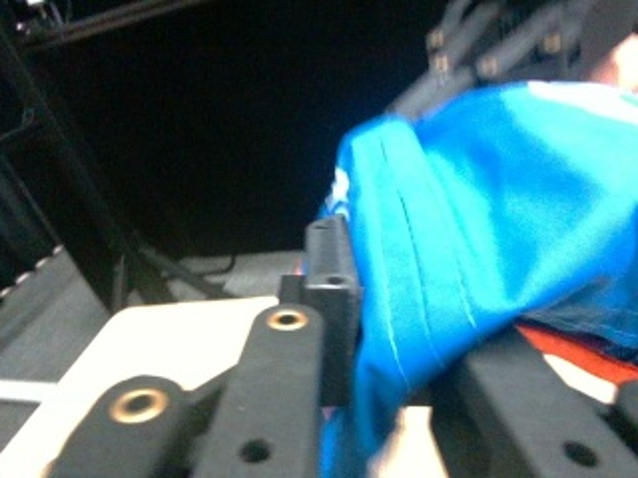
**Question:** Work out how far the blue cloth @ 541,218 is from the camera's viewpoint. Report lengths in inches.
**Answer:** It's 2.9 in away.

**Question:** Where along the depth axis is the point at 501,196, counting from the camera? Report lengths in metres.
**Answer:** Around 0.080 m.

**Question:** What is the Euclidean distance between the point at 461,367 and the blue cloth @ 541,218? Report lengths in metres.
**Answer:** The distance is about 0.029 m.

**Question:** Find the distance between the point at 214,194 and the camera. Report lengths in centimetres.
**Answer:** Somewhere near 158.4 cm.

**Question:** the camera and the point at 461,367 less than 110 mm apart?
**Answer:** yep

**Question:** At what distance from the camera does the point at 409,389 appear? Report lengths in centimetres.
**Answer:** It's 7.0 cm away.

